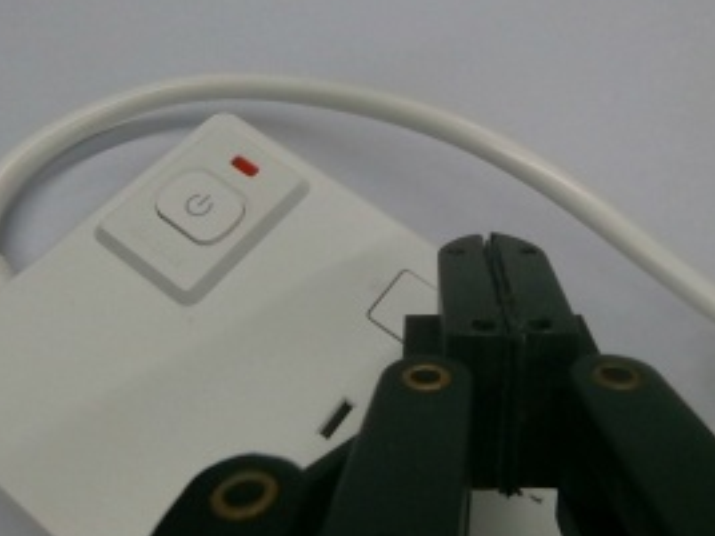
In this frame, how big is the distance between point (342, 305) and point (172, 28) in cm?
12.4

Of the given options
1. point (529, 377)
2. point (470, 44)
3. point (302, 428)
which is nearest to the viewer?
point (529, 377)

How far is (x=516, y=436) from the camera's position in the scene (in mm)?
78

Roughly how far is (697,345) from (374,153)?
10.3 centimetres

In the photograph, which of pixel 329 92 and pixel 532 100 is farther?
pixel 532 100

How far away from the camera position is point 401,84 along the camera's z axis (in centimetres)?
18.2

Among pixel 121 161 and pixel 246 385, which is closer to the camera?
pixel 246 385

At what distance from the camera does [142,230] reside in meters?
0.127

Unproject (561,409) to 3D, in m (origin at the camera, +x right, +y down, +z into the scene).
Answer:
(0.027, 0.019, 0.074)

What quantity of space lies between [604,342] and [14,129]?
0.565 ft

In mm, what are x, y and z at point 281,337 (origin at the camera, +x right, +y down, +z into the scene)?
(-15, 14, 119)

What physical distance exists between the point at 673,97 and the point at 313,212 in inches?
5.19

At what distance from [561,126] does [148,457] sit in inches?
5.63

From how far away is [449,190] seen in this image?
163 millimetres

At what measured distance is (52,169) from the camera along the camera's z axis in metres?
0.168

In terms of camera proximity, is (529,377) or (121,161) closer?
(529,377)

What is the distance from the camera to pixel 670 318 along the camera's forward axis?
5.70 inches

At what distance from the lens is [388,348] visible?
117 millimetres

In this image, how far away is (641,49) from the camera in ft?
0.621

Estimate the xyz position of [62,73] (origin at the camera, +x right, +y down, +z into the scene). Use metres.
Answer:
(-0.088, -0.059, 0.184)

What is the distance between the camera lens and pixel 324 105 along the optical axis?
15.3 centimetres

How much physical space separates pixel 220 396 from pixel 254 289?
2.3cm

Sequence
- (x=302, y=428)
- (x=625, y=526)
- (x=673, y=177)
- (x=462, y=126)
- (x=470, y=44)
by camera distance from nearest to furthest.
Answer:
(x=625, y=526) < (x=302, y=428) < (x=462, y=126) < (x=673, y=177) < (x=470, y=44)
